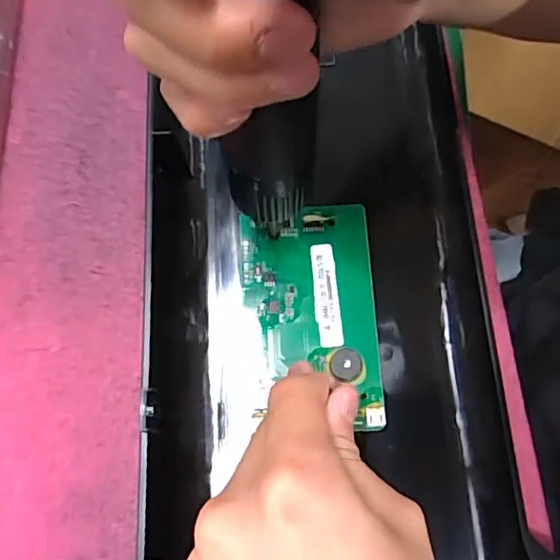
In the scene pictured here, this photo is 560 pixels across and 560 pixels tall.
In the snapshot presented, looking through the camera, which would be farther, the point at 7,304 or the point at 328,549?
the point at 7,304

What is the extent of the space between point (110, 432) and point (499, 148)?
599 millimetres

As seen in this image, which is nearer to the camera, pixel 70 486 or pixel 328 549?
pixel 328 549

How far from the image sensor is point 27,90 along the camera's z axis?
32.2cm

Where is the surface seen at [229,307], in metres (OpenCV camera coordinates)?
(-0.021, 0.014, 0.264)

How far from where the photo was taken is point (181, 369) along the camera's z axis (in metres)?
0.256

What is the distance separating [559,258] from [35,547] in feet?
1.329

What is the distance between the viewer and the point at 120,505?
242mm

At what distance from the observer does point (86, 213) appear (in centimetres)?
29.4

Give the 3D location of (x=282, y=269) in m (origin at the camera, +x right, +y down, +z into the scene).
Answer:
(0.003, -0.003, 0.267)

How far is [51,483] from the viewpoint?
246 mm

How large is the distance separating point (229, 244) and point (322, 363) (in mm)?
71

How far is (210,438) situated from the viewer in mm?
248

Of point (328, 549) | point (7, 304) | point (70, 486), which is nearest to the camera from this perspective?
point (328, 549)

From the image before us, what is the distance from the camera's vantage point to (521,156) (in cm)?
70.1

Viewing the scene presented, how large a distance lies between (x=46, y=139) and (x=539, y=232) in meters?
0.381

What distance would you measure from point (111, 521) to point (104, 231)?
135mm

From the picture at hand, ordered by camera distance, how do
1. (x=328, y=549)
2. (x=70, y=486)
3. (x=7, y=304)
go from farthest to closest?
(x=7, y=304), (x=70, y=486), (x=328, y=549)

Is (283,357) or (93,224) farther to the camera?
(93,224)

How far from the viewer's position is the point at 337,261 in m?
0.266

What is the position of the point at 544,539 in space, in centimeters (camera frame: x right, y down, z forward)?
(11.1, 10.9, 22.4)

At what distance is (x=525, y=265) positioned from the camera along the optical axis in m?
0.457

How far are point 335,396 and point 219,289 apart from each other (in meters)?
0.087
